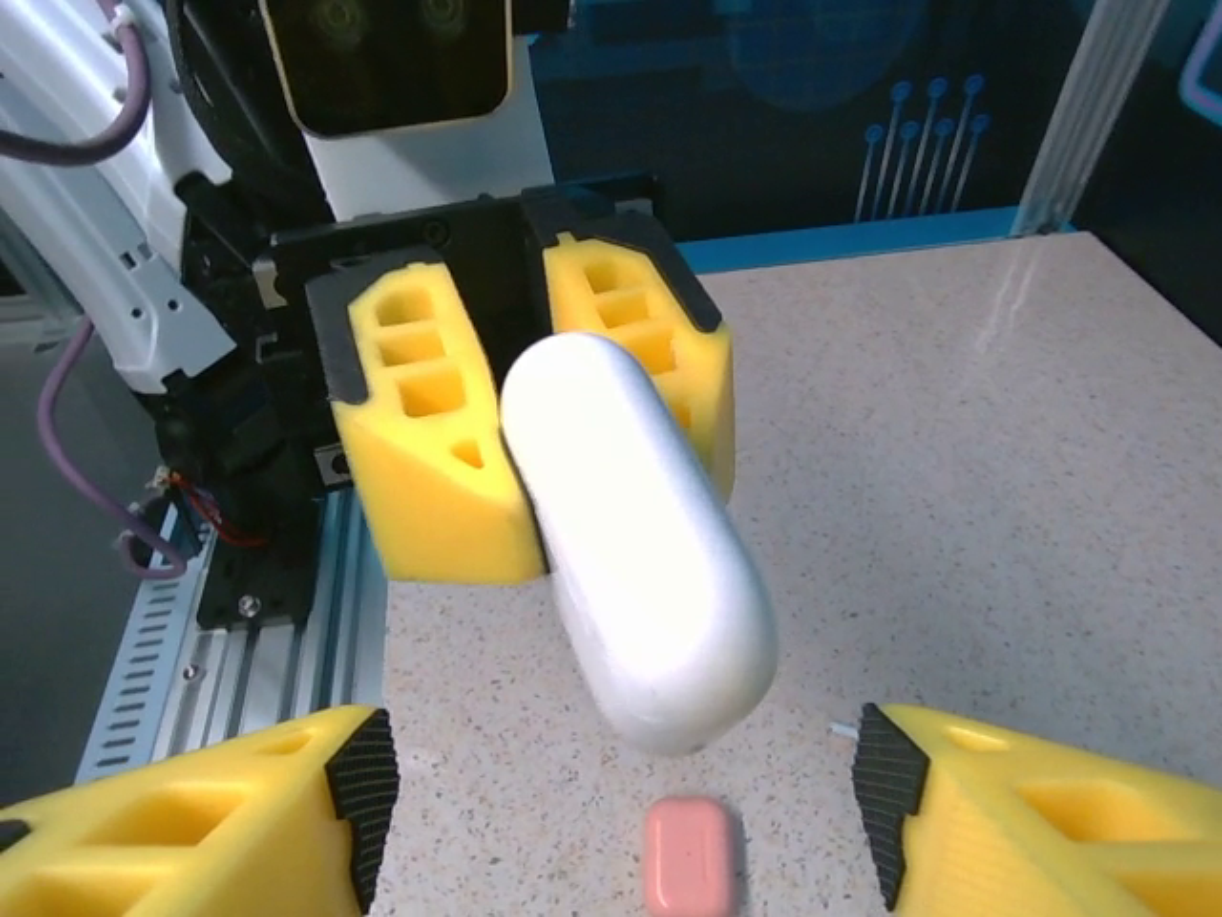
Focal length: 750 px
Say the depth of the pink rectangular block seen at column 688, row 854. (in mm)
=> 364 mm
